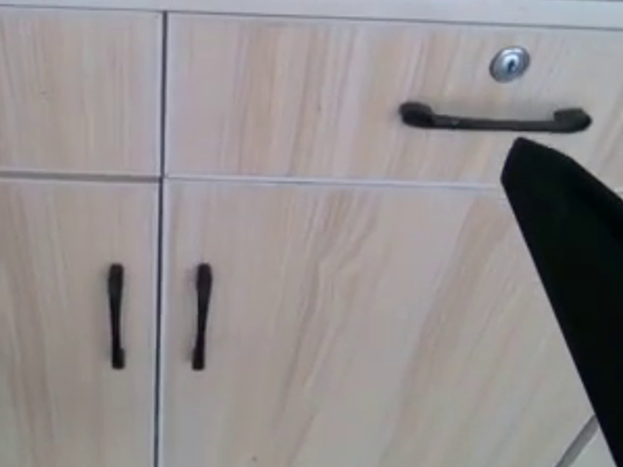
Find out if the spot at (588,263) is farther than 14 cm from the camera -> no
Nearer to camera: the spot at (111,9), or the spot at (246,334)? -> the spot at (111,9)
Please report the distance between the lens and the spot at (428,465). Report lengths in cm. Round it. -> ~84 cm
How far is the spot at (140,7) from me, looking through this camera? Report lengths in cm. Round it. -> ~40 cm
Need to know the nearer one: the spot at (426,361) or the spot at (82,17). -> the spot at (82,17)
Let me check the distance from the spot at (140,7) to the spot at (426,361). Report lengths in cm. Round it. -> ~45 cm
